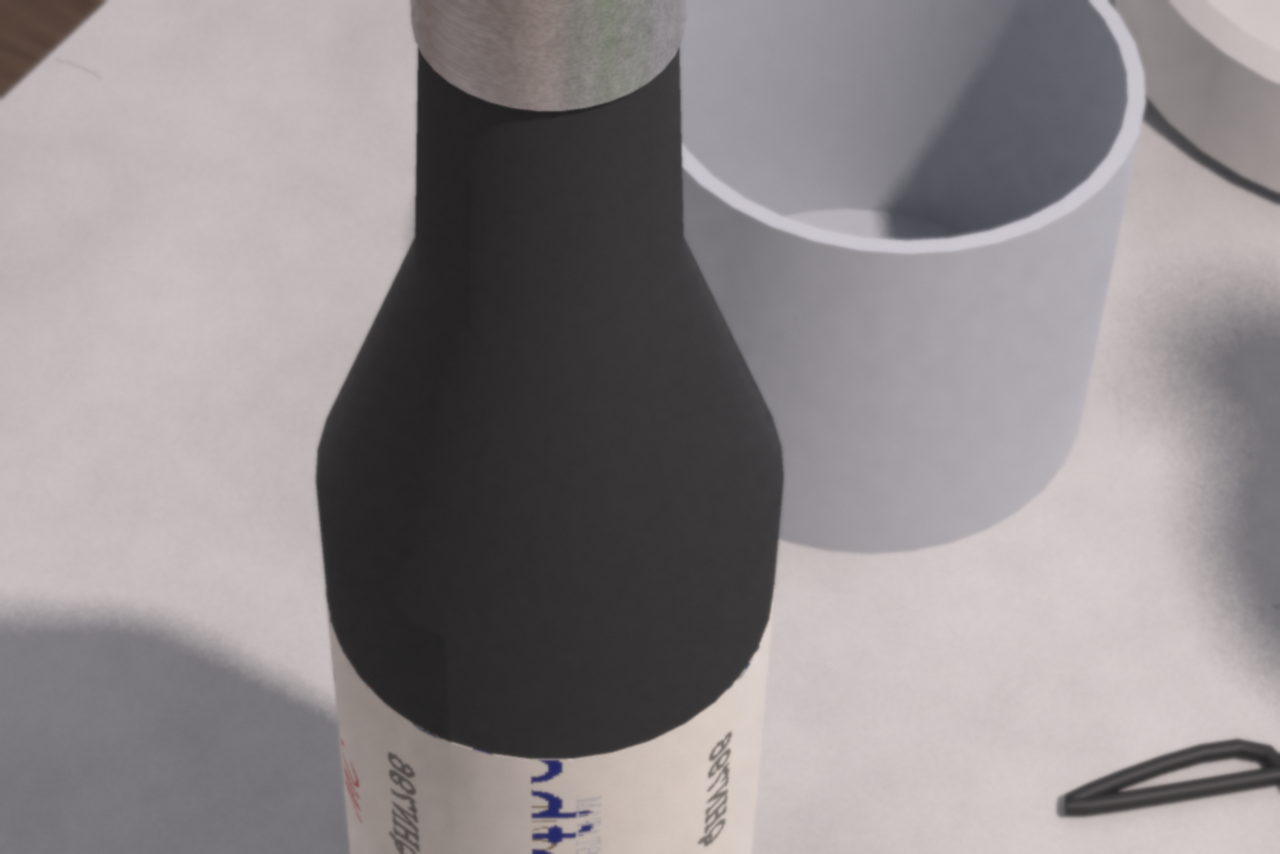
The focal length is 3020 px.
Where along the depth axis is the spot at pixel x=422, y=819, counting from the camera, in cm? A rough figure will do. It's roughly 40 centimetres from the lens.
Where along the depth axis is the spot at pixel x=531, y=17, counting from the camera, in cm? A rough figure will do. It's roughly 31 centimetres from the lens.
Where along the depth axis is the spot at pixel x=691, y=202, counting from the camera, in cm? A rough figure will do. It's roughly 51 centimetres from the lens.
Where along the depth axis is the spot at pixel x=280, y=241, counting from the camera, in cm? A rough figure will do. It's roughly 60 centimetres from the lens.
